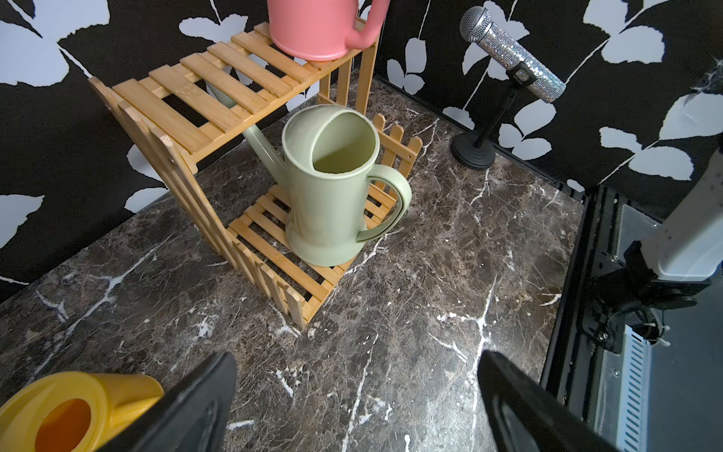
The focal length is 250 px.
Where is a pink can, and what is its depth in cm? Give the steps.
Pixel: (312, 27)
Edge pixels: (269, 30), (380, 30)
Size in the image = 380 - 269 = 111 px
Real size ≈ 11.6 cm
Depth = focal length * real size / size in the image = 250 * 11.6 / 111 = 26.1 cm
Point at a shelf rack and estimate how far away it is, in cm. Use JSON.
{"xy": [201, 100], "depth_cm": 22.1}
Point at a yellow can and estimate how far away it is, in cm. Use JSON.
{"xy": [78, 411], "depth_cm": 24.3}
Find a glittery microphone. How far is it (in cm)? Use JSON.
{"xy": [512, 54], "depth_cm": 46.4}
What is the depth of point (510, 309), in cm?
45.7
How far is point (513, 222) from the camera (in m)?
0.557
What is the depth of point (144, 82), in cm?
22.6
